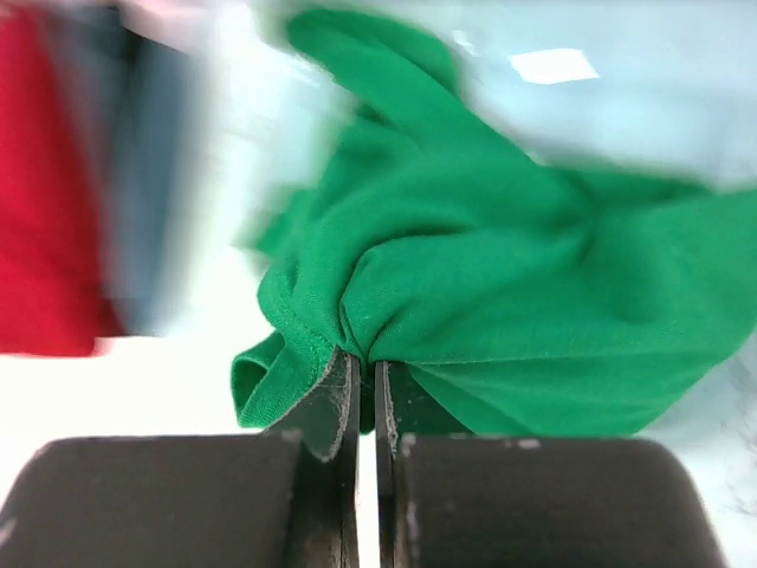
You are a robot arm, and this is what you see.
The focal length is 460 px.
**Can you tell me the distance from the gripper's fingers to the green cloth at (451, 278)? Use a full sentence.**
From the fingertips, the distance to the green cloth at (451, 278) comes to 42 mm.

